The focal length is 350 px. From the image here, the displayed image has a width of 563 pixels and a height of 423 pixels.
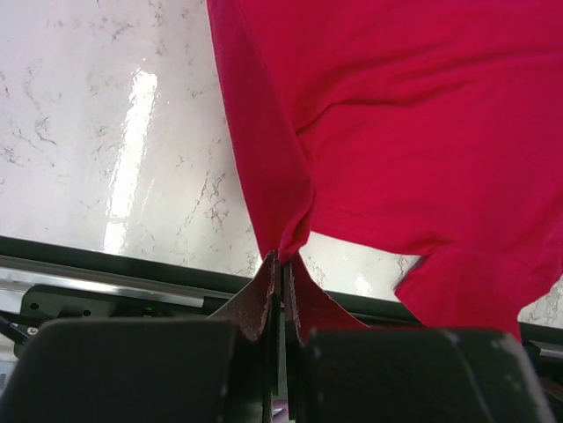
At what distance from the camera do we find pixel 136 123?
0.901ft

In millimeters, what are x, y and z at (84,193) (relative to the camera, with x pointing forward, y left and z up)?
(281, 166, 16)

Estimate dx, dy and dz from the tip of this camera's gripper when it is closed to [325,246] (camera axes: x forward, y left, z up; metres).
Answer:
(0.204, -0.042, -0.015)

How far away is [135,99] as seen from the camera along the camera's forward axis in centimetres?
26.9

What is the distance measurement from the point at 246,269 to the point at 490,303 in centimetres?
31.0

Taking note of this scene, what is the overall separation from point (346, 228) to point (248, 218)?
0.100 meters

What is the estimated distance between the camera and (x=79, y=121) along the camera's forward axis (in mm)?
264

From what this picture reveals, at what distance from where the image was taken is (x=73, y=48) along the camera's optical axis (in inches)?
9.78

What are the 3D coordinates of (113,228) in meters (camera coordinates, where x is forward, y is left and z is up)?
(0.295, 0.149, -0.014)

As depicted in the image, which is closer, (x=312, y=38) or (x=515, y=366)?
(x=515, y=366)

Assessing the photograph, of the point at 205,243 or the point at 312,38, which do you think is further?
the point at 205,243

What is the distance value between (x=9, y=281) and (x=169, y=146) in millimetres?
177

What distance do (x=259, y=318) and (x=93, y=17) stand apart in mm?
271

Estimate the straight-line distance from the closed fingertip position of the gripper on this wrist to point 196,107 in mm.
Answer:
184

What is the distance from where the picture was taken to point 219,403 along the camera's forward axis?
34mm

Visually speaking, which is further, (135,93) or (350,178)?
(350,178)

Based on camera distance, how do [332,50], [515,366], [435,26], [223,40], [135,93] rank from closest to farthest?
[515,366]
[223,40]
[135,93]
[332,50]
[435,26]

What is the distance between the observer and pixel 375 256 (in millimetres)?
372

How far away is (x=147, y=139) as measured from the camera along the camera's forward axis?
0.280m

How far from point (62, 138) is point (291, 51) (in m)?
0.193

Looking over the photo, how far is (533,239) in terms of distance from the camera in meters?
0.418

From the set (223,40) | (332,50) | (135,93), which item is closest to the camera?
(223,40)

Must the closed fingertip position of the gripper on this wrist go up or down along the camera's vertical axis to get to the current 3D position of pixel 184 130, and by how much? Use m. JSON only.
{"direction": "up", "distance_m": 0.086}

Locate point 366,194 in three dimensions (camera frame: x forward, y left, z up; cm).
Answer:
(34.3, -7.9, 1.8)

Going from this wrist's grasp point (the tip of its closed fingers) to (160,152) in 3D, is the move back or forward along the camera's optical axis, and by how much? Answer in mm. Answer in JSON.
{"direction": "forward", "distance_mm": 136}

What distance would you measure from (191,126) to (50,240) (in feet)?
0.497

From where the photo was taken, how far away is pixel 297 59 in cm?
28.2
